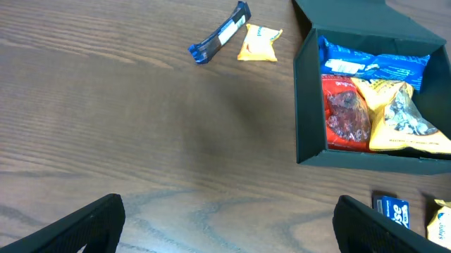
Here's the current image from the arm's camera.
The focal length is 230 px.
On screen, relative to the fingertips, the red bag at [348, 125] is higher.
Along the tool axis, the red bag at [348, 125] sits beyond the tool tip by 0.21 meters.
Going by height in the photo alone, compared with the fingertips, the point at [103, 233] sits lower.
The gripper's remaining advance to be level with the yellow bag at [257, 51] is 0.31 meters.
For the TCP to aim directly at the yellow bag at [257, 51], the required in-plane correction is 0.05 meters to the right and 0.02 meters up.
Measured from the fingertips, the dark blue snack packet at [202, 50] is 0.30 meters away.
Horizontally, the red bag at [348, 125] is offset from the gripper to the right.
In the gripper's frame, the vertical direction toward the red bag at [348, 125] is down.
